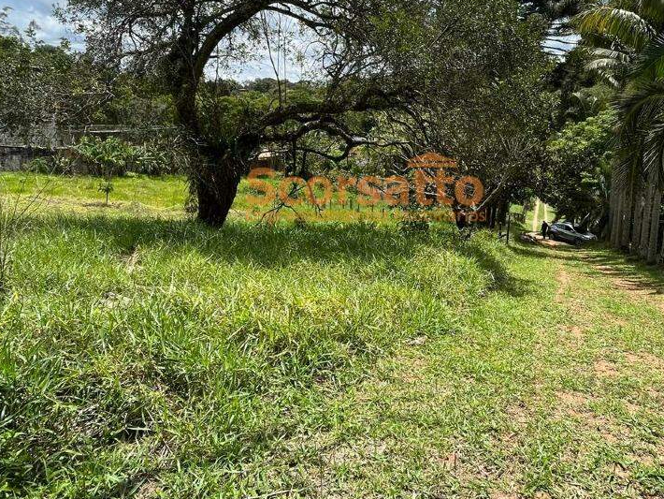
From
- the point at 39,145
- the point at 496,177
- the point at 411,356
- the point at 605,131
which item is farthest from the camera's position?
the point at 605,131

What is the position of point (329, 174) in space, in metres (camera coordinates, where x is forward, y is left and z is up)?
(12.19, 0.01, 2.09)

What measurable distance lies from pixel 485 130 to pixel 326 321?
657 cm

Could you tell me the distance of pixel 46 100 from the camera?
7355mm

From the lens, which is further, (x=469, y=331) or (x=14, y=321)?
(x=469, y=331)

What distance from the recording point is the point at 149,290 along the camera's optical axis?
4.25 metres

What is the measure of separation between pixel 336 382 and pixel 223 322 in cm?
100

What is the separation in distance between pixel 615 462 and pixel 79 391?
317 centimetres

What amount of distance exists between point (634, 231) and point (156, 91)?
45.3 feet

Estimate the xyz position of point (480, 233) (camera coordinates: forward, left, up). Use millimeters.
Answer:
(13097, -4366, 545)

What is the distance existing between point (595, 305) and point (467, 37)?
17.2 ft

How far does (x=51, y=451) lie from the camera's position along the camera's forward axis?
264 centimetres

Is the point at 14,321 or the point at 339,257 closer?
the point at 14,321

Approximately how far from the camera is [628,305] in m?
6.78

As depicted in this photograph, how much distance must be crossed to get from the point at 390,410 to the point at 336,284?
2.25 meters

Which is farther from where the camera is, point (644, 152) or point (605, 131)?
point (605, 131)

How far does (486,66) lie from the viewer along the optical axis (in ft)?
28.3

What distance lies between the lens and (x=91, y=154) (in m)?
10.0

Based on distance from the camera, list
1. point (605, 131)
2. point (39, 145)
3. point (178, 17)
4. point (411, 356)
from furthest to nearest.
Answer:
point (605, 131) → point (39, 145) → point (178, 17) → point (411, 356)

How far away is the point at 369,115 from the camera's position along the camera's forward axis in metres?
10.3

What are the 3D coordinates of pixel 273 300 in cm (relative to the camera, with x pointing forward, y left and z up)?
(446, 52, -44)

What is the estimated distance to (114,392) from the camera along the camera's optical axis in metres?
2.95

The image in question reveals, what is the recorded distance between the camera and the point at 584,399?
3610mm
